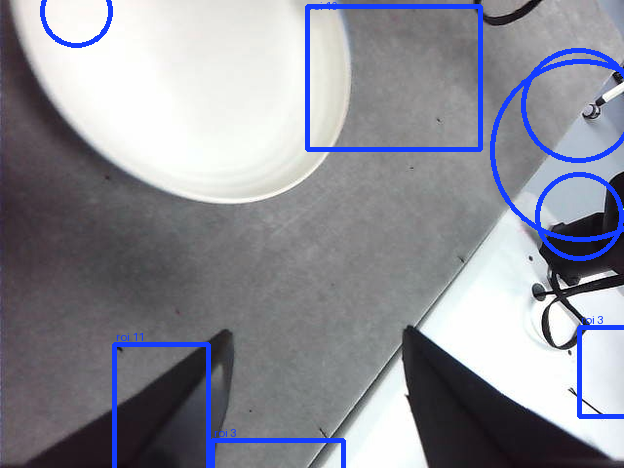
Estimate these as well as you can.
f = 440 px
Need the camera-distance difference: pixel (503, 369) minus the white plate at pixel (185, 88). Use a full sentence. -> The extra depth of pixel (503, 369) over the white plate at pixel (185, 88) is 96 mm.
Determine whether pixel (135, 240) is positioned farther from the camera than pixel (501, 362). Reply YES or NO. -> NO.
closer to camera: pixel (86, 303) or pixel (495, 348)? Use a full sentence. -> Comparing pixel (86, 303) and pixel (495, 348), the smaller distance from the camera belongs to pixel (86, 303).
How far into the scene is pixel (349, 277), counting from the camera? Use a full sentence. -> From the viewpoint of this photo, pixel (349, 277) is 385 mm away.
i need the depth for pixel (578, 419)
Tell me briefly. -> Along the camera's viewing axis, pixel (578, 419) is 444 mm out.
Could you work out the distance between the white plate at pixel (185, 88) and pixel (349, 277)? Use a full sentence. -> The direct distance between the white plate at pixel (185, 88) and pixel (349, 277) works out to 200 mm.
